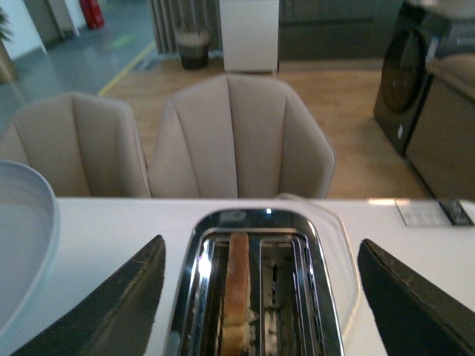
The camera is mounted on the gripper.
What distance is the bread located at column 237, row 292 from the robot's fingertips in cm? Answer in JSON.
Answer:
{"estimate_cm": 17.2}
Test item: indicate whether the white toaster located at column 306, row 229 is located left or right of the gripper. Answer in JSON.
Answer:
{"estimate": "right"}
